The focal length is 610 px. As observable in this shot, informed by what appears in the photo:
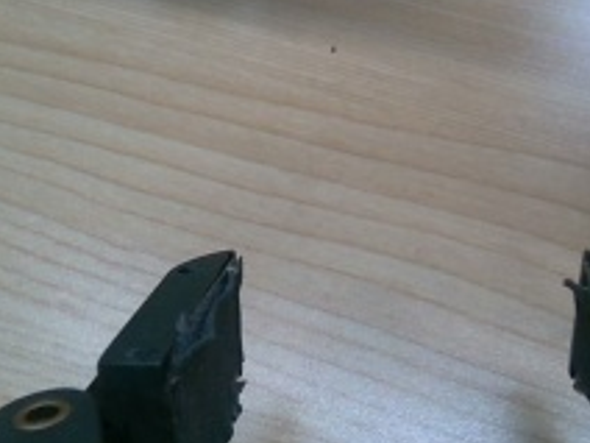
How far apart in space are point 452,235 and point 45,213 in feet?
0.33

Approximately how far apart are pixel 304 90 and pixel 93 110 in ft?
0.20

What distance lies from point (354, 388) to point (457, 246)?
4.2 cm

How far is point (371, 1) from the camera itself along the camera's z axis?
19.6cm

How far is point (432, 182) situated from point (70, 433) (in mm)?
110

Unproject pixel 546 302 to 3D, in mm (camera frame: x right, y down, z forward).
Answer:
(55, 18, 127)

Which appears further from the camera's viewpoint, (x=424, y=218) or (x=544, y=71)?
(x=544, y=71)

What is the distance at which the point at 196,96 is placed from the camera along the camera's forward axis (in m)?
0.18

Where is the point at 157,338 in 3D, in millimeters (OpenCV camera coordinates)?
(-16, 13, 70)

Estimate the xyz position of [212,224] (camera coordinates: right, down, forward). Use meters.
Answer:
(-0.020, 0.001, 0.151)

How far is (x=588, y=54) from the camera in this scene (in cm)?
17.0

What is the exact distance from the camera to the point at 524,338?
0.401 feet

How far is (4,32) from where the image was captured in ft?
0.68

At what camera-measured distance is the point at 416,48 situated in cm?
18.0

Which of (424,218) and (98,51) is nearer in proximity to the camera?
(424,218)

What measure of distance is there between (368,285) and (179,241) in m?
0.05

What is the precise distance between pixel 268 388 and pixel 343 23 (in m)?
0.12

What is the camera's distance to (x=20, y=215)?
0.16m

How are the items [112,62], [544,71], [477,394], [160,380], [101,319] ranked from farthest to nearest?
[112,62] → [544,71] → [101,319] → [477,394] → [160,380]

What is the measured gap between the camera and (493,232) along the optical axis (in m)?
0.14

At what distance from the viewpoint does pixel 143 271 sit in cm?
14.6

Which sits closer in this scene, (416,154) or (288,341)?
(288,341)

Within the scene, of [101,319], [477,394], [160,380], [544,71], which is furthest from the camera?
[544,71]
